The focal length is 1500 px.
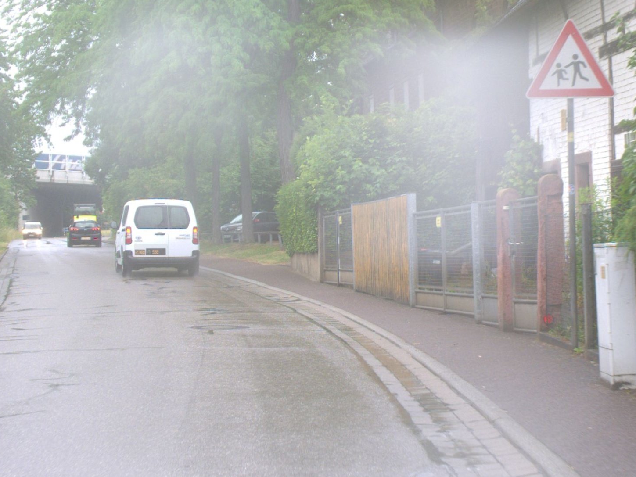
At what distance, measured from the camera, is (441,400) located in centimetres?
1156

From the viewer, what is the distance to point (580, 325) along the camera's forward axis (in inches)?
579

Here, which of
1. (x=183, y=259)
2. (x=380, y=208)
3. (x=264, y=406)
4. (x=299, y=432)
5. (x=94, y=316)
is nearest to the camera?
(x=299, y=432)

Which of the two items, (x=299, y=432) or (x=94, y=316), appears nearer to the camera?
(x=299, y=432)

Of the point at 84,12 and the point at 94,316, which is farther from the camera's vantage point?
the point at 84,12

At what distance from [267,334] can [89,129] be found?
181 feet

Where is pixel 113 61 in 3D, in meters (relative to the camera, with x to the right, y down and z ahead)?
(-7.77, -6.69, 57.23)

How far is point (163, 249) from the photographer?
112 ft

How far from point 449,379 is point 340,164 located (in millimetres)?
17533

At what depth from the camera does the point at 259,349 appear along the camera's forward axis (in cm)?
1568

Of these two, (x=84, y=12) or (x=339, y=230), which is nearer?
(x=339, y=230)

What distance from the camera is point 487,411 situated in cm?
1079

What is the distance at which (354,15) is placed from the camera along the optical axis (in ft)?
140

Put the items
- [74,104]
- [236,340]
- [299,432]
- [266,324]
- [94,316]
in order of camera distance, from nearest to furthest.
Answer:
1. [299,432]
2. [236,340]
3. [266,324]
4. [94,316]
5. [74,104]

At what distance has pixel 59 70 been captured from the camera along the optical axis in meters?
64.4

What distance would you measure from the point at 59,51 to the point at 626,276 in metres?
55.1

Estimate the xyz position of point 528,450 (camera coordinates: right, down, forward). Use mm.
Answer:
(1281, 1283, 9135)

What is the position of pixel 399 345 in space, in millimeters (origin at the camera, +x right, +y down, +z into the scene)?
(895, 1164, 16516)

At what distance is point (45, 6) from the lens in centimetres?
6534

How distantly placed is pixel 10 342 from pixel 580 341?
6758 mm

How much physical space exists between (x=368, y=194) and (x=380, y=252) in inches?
198

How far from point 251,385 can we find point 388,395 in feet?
4.17

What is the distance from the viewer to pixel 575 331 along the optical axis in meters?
15.6
